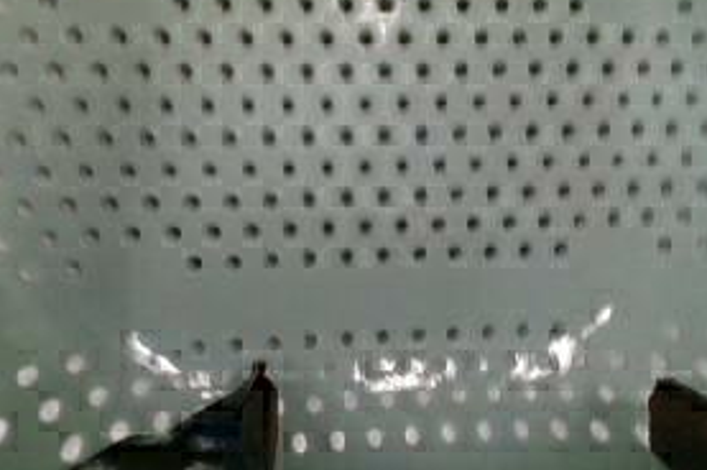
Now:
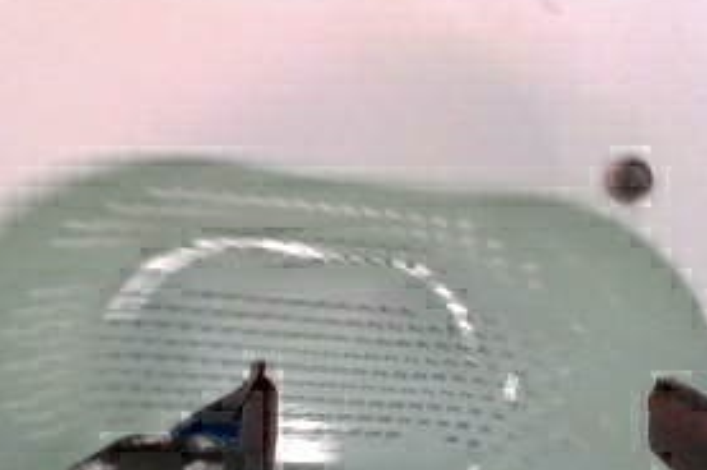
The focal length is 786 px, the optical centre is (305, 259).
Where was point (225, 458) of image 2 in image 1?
on the gripper
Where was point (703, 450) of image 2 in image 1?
on the gripper
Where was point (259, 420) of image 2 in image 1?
on the gripper
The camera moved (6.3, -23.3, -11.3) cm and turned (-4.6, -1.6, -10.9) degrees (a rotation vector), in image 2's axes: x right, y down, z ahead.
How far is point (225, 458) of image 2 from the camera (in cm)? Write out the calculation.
In image 1: it moves with the camera, so can't triangulate
Depth by eye ~ 11.9 cm
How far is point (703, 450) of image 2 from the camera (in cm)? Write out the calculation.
In image 1: it moves with the camera, so can't triangulate
Depth by eye ~ 14.8 cm
